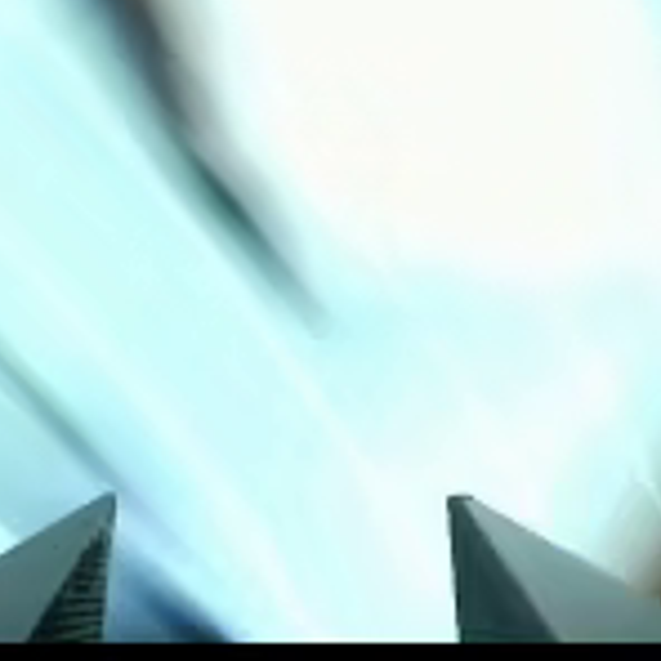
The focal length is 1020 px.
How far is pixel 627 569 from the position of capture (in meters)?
0.504

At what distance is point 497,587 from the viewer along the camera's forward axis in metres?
0.168

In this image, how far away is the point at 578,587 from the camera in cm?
15.1

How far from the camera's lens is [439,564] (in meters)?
0.454

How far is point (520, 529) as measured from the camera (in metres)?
0.178

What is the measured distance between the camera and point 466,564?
0.602 ft

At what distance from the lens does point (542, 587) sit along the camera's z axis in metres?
0.152

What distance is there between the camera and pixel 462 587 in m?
0.187
